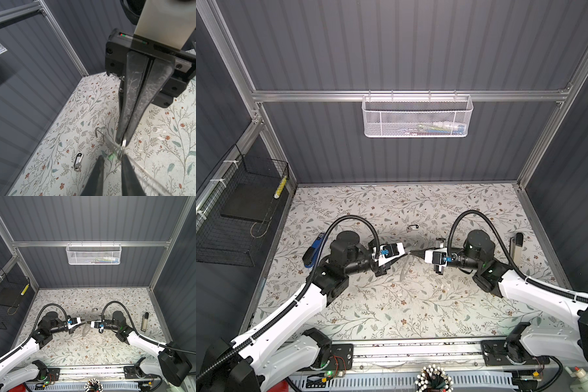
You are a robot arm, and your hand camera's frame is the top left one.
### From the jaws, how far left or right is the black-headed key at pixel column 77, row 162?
11.3 cm to the left.

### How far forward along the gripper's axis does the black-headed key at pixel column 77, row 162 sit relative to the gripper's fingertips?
18.6 cm.

